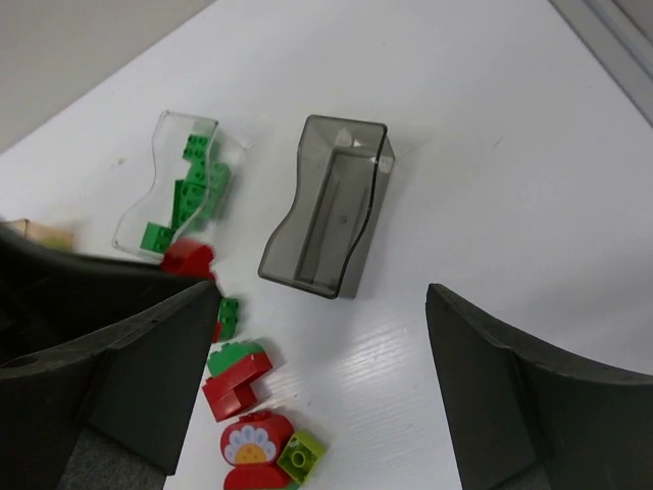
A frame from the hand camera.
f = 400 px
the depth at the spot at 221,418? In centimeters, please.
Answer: 38.1 cm
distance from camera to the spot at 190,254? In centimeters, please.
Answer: 23.7 cm
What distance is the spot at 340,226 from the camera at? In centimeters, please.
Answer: 41.5 cm
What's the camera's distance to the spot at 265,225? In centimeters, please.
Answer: 44.5 cm
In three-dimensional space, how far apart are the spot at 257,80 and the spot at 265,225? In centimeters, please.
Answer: 18.7 cm
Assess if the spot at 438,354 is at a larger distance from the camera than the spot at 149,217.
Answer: no
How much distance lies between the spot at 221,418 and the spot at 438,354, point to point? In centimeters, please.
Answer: 31.5 cm
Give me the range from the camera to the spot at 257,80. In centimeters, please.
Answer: 49.1 cm
